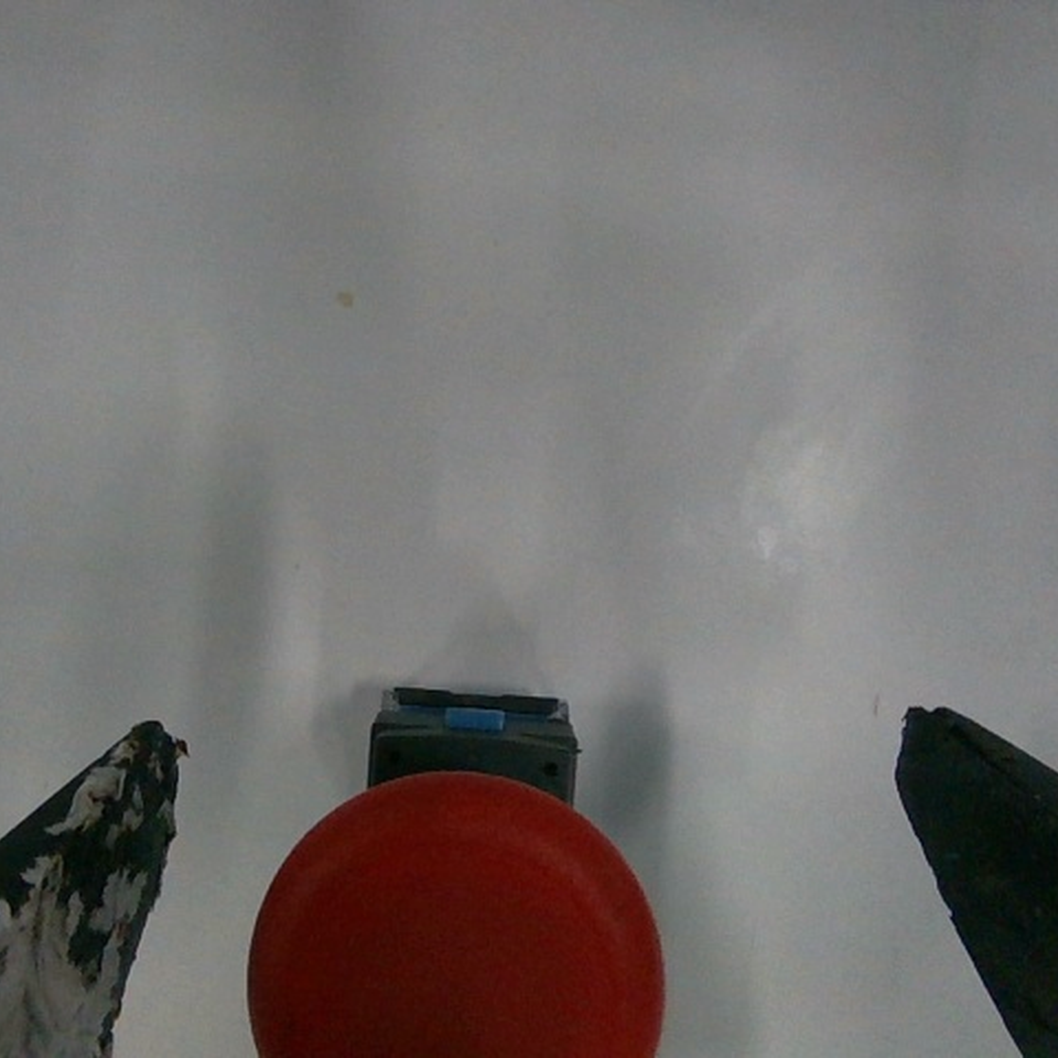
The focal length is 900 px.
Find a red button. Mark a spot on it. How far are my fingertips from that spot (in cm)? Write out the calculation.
Where the fingertips would meet: pixel (547, 748), depth ~ 10.0 cm
Red button: pixel (455, 929), depth ~ 8.3 cm
Ahead = object depth - fingertip depth = 8.3 - 10.0 = -1.7 cm
Right of the fingertips ~ -1.0 cm
Down from the fingertips ~ 1.3 cm
Total distance = sqrt(ahead**2 + right**2 + down**2) = sqrt((-1.7)**2 + (-1.0)**2 + 1.3**2) = 2.4 cm
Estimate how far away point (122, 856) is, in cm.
8.4
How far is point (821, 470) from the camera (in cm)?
15.2
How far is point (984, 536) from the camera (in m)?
0.152
